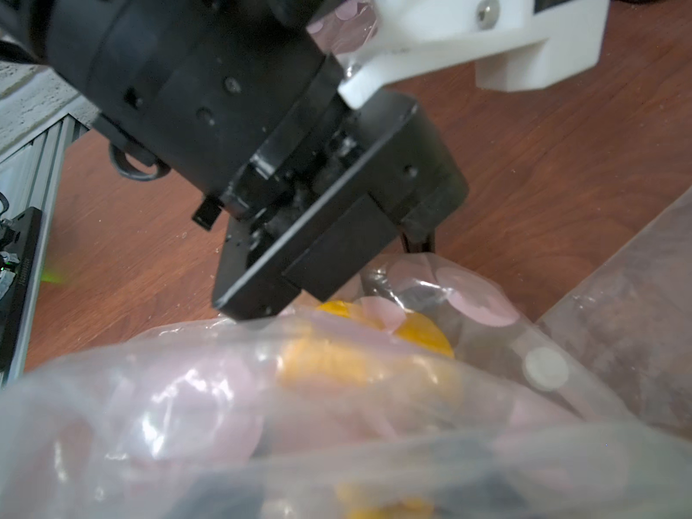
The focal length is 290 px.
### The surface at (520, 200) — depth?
16.0cm

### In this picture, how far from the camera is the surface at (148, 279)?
24.0cm

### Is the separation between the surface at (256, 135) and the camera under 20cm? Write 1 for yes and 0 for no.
1

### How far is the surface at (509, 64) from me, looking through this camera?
8.7cm

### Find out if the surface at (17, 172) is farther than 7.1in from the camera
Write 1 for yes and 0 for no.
1

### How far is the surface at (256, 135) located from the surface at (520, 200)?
14.8cm

